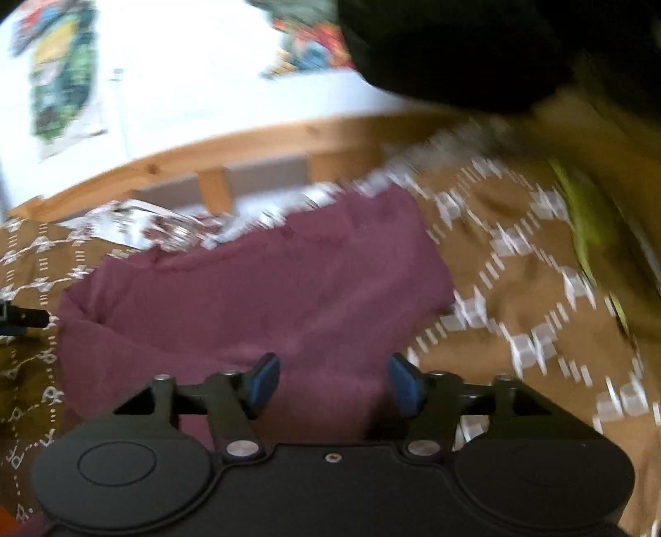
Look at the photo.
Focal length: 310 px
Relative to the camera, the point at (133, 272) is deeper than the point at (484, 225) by 98 millimetres.
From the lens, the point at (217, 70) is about 423 millimetres away.
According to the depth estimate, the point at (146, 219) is 463 millimetres from the camera.
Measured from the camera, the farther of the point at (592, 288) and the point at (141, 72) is the point at (141, 72).
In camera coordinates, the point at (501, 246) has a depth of 227 millimetres.
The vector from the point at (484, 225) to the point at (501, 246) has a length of 28 millimetres.
